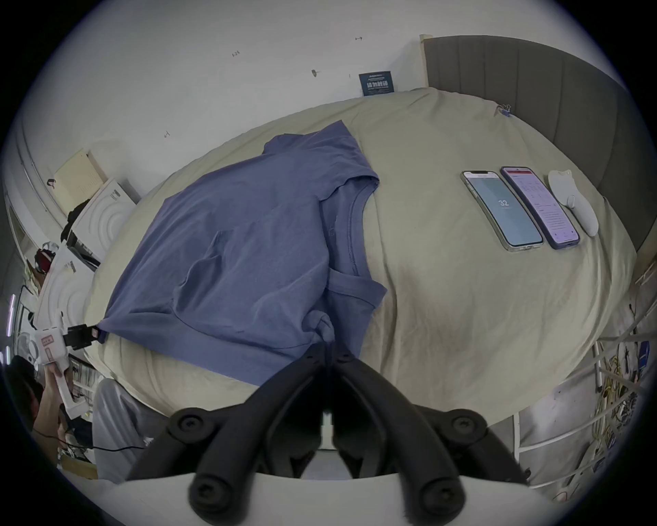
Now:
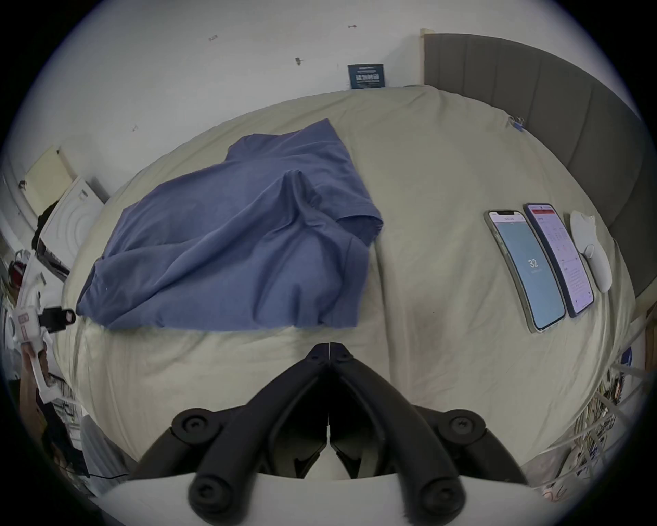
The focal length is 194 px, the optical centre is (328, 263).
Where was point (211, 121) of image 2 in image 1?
[240, 128]
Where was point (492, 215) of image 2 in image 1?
[466, 173]
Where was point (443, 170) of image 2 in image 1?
[430, 149]
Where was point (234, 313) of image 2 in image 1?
[274, 238]
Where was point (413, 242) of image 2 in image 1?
[401, 191]
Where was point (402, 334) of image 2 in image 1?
[392, 240]
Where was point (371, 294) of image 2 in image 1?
[370, 219]
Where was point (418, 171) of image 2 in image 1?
[409, 151]
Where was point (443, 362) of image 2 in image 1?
[425, 259]
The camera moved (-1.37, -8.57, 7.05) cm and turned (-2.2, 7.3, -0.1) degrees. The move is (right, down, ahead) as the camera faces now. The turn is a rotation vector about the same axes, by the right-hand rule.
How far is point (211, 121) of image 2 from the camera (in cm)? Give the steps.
Same point in image 1: (240, 128)
Lens distortion: too large to triangulate
Depth by eye ≈ 71.0 cm
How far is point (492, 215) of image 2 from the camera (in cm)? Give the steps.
Same point in image 1: (466, 173)
Lens distortion: too large to triangulate
Depth by eye ≈ 17.0 cm
